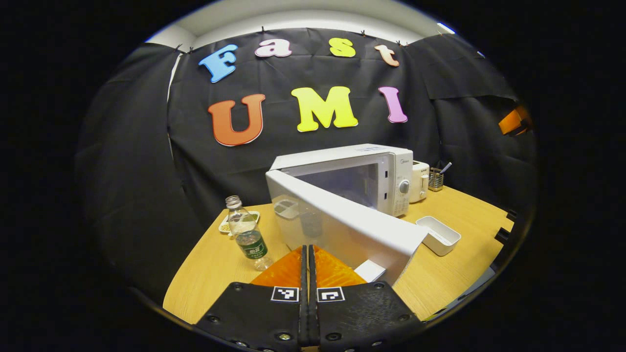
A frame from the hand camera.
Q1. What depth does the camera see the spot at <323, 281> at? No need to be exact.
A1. 3 inches

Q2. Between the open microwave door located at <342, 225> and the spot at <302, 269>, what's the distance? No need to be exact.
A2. 2 inches

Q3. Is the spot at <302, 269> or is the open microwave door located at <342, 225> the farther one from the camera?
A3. the open microwave door located at <342, 225>

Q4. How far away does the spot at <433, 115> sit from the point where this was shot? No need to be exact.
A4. 29 inches

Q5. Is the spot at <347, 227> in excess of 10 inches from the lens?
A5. no

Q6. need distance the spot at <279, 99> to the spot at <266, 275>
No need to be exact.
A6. 32 inches

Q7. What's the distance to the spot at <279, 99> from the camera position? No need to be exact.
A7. 27 inches

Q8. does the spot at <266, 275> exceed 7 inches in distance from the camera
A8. no

